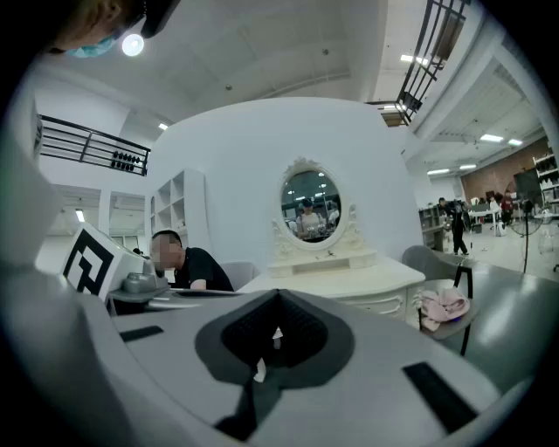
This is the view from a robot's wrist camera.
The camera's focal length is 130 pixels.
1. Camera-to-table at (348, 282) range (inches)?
23.0
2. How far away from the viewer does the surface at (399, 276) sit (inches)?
18.8
